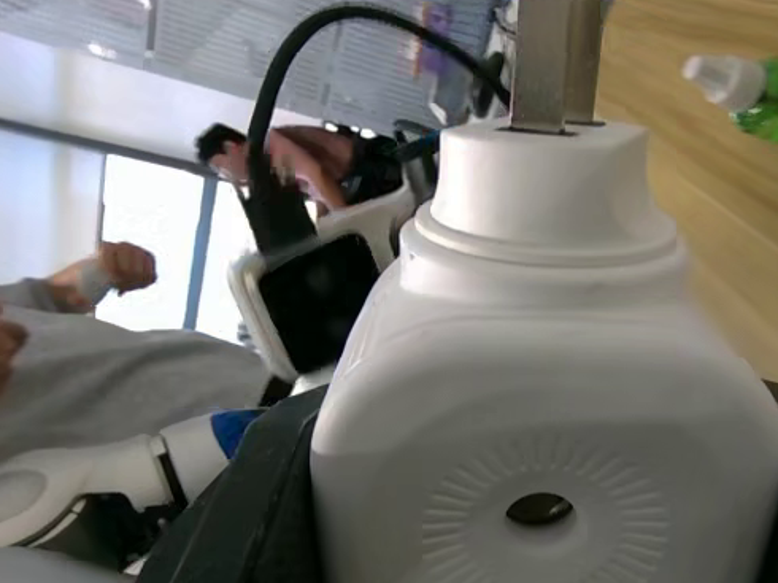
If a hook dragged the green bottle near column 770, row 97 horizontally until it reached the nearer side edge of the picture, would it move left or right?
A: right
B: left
A
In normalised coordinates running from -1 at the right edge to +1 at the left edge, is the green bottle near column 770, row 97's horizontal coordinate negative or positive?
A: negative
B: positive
A
